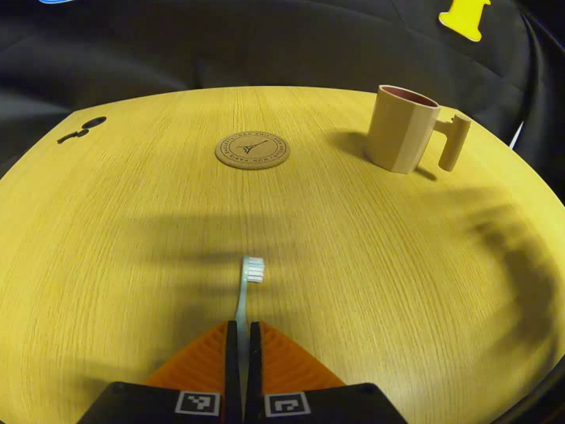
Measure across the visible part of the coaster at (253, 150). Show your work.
Actual span ≈ 9.3 cm
Edges: (215, 150), (289, 150)
Apparent span = 289 - 215 = 74 px
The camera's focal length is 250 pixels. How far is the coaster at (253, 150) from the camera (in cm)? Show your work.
Distance = focal length · actual span / apparent span = 250 · 9.3 / 74 = 31.4 cm
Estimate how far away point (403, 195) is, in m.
0.239
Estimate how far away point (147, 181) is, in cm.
26.6
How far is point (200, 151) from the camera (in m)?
0.308
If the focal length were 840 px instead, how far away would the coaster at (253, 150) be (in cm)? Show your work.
Distance = focal length · actual span / apparent span = 840 · 9.3 / 74 = 105.6 cm
